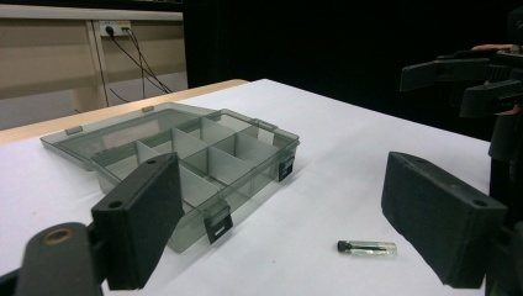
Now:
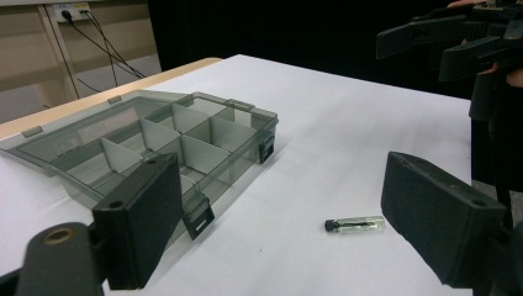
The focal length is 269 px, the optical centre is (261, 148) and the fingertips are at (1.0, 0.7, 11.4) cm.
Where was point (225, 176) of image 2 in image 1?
[244, 189]
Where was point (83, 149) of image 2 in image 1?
[119, 150]
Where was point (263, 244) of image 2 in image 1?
[276, 256]
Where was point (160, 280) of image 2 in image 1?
[176, 278]
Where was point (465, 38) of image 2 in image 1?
[488, 80]
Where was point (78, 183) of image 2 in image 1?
[114, 178]
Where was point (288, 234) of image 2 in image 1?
[301, 250]
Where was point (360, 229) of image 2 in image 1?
[371, 254]
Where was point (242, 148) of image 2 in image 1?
[263, 164]
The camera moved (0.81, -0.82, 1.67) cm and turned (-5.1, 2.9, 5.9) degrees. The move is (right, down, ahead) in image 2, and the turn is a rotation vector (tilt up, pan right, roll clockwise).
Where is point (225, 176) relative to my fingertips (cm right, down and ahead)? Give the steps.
In image 1: (244, 189)
Lens distortion: small
With the camera's turn undone = (244, 189) rotated by (5.1, -2.9, -5.9) degrees = (234, 167)
Disparity in x = 234 - 225 = 9 px, too small to triangulate
Depth ≈ 25.3 cm
Right of the camera = (x - centre x) * depth / focal length = (225 - 261) * 25.3 / 269 = -3.4 cm
Down from the camera = (y - centre y) * depth / focal length = (176 - 148) * 25.3 / 269 = 2.6 cm
Offset = (right, down, depth) - fingertips = (-3.4, 2.6, 25.3) - (1.0, 0.7, 11.4) = (-4.4, 1.9, 13.9) cm
Between the fingers? no
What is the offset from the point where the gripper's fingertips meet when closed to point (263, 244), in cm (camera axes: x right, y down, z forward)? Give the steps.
In image 1: (276, 256)
Lens distortion: small
With the camera's turn undone = (276, 256) rotated by (5.1, -2.9, -5.9) degrees = (272, 228)
Disparity in y = 228 - 244 = -16 px
Pixels from centre = 228 - 148 = 80 px
Depth = (focal length * move down - pixels from centre * move ahead) / disparity = (269 * (-0.82) - 80 * 1.67) / (-16) = (-220.58 - 133.6) / (-16) = -354.18 / (-16) = 22.1 cm
Right of the camera = (x - centre x) * depth / focal length = (263 - 261) * 22.1 / 269 = 0.2 cm
Down from the camera = (y - centre y) * depth / focal length = (244 - 148) * 22.1 / 269 = 7.9 cm
Offset = (right, down, depth) - fingertips = (0.2, 7.9, 22.1) - (1.0, 0.7, 11.4) = (-0.8, 7.2, 10.7) cm
Between the fingers? no
